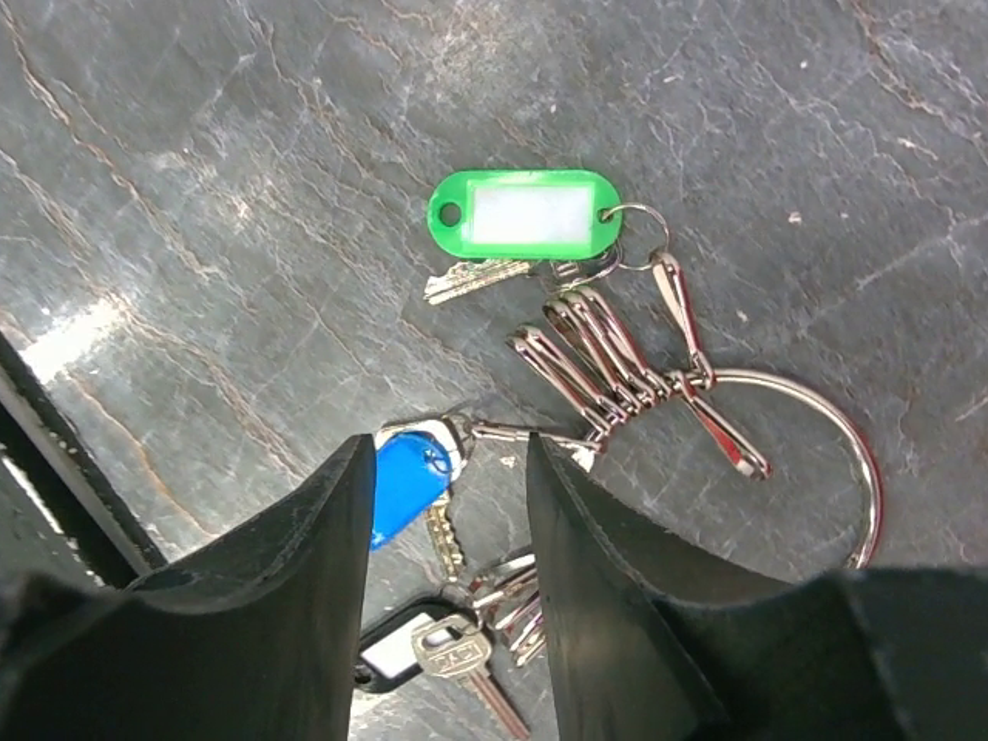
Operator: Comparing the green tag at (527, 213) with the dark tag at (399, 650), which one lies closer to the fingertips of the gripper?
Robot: green tag
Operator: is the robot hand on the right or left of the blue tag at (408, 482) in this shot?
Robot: right
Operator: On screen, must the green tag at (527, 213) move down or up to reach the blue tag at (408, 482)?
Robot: down
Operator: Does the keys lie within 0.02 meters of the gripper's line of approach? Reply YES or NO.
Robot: YES.
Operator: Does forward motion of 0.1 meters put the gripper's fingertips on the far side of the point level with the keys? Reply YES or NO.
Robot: YES.
